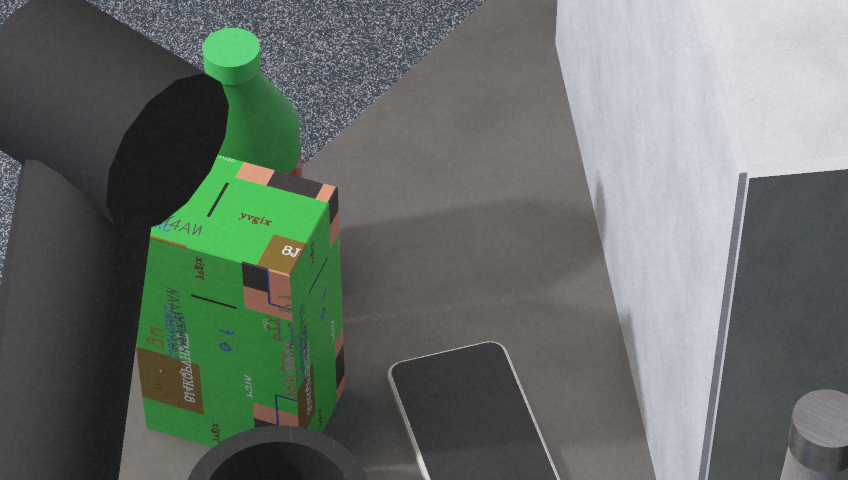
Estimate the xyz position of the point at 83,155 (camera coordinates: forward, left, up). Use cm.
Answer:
(90.8, 12.2, 3.0)

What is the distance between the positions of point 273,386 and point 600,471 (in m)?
0.190

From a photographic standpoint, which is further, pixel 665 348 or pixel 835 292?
pixel 665 348

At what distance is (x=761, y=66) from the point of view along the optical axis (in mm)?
1137

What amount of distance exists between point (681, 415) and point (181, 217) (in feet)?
0.898

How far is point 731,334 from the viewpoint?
3.834ft

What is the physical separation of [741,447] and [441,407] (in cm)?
22.4

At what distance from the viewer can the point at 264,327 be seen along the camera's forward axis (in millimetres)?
1300

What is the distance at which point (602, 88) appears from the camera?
1.442m

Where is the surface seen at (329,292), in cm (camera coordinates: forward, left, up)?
(134.1, 5.0, -2.8)

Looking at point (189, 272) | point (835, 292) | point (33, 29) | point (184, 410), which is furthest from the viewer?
point (184, 410)

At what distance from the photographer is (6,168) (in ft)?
8.768

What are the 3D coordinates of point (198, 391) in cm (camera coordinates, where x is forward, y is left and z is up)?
(136.2, 12.1, -8.2)

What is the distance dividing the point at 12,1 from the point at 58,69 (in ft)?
6.460

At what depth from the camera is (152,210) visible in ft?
3.080

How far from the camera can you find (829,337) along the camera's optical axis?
1.179 metres

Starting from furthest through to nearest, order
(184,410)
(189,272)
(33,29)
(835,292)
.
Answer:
(184,410) → (189,272) → (835,292) → (33,29)

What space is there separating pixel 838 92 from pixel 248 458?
0.397m

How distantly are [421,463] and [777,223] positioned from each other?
33.5 centimetres

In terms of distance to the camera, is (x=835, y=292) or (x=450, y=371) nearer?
(x=835, y=292)

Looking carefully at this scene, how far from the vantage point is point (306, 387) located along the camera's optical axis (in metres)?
1.346

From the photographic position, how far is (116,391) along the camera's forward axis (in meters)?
0.938
